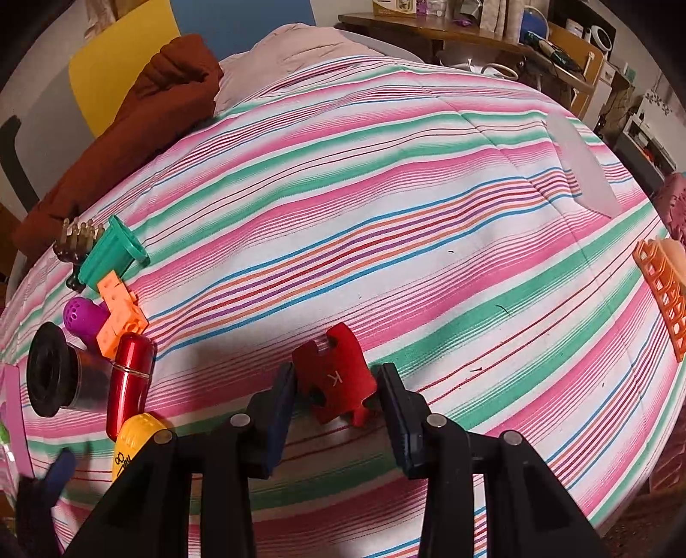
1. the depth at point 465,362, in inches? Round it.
5 inches from the camera.
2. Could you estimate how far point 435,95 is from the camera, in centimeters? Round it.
That's 22 centimeters.
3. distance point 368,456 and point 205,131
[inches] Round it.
The distance is about 13 inches.
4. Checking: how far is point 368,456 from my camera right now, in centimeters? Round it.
I'd estimate 11 centimeters.
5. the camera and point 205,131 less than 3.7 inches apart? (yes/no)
no
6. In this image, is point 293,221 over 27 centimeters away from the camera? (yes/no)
no
